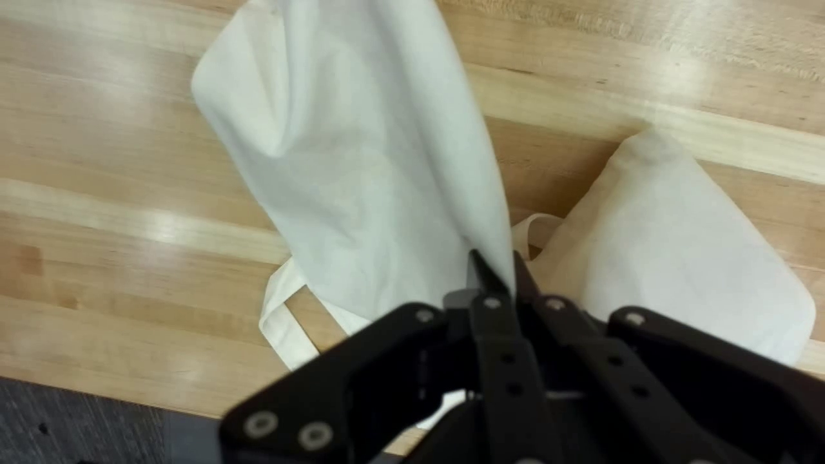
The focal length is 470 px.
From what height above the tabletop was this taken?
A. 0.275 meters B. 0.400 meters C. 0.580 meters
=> A
